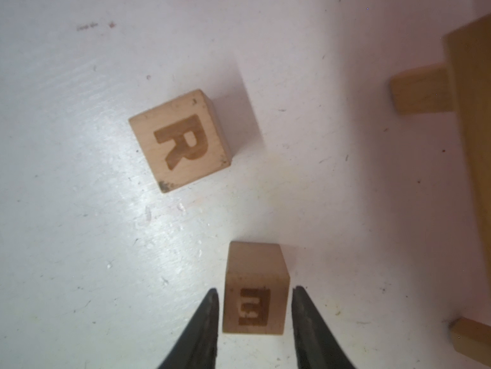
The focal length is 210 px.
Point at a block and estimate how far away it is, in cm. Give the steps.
Position in the image: (178, 132)
Opposite edges: (144, 156), (219, 125)
Apparent size = √((219 − 144)² + (156 − 125)²) = 81 px
True size ≈ 3.1 cm
Depth = focal length × true size / apparent size = 210 × 3.1 / 81 = 8.0 cm
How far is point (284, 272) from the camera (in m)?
0.090
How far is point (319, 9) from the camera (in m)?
0.104
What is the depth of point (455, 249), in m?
0.133
